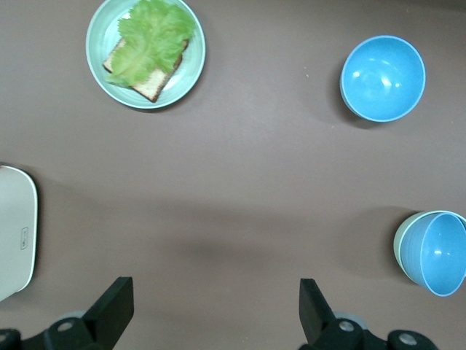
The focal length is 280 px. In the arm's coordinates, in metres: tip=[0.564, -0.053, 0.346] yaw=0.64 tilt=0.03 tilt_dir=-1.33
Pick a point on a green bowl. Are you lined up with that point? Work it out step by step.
Green bowl: pixel (398, 246)
Where the gripper would land: (232, 190)
Gap right in the image ≈ 0.284 m
Gap up in the image ≈ -0.097 m
Image right, in the arm's axes = (cos(yaw), sin(yaw)) = (cos(0.64), sin(0.64)) = (0.802, 0.597)
Image up, in the arm's axes = (-sin(yaw), cos(yaw)) = (-0.597, 0.802)
Move = gap right × image right + gap up × image up = 0.284 × (0.802, 0.597) + (-0.097) × (-0.597, 0.802) = (0.286, 0.092) m
Target = tip + move = (0.564, -0.053) + (0.286, 0.092) = (0.850, 0.039) m
Length of the move = √(0.286² + 0.092²) = 0.300 m
Lined up (within 0.02 m)? 0.300 ≥ 0.02, so no
